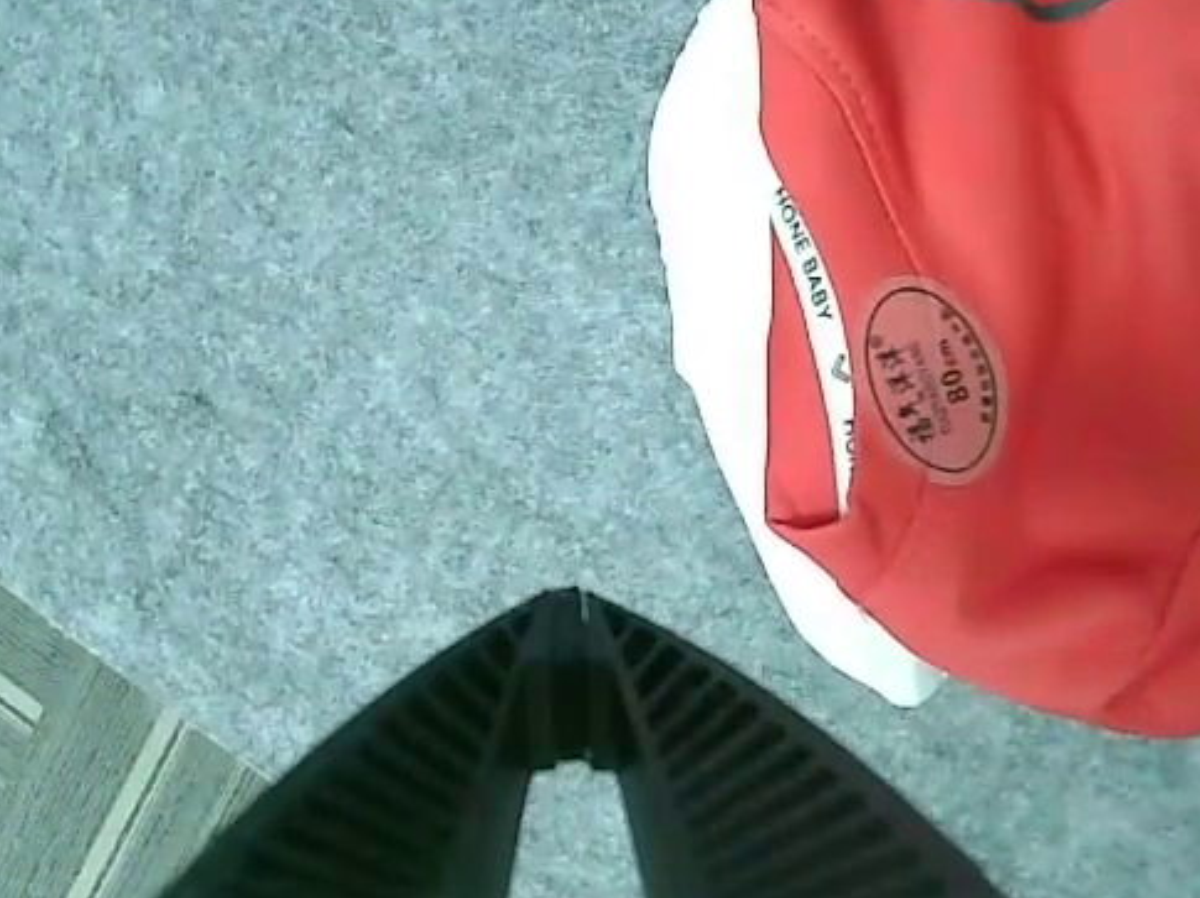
Prompt: What is the length of the round size sticker at its widest or tallest, whichever is longer (cm)? Reply in plain English.
Response: 3.4 cm end to end.

Prompt: With the gripper opened to 4 cm, will the round size sticker fit between the fingers? Yes or no?
Response: yes

Prompt: Depth to the round size sticker, please. (in cm) Reply in plain English.
Response: Approximately 19.4 cm.

Prompt: Can you tell how far the white garment is from the camera (cm)? Reply in plain English.
Response: The camera is 23.3 cm from the white garment.

